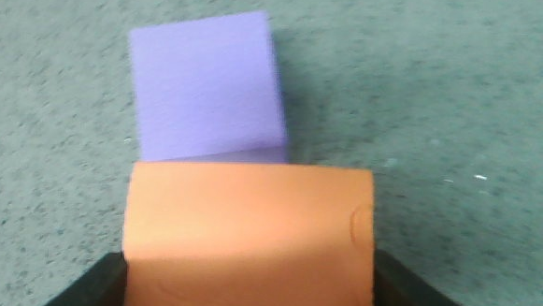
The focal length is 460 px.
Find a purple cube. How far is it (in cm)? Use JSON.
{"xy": [209, 107], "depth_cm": 19.3}
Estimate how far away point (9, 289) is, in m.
0.249
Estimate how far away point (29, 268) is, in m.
0.250
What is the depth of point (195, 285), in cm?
10.3
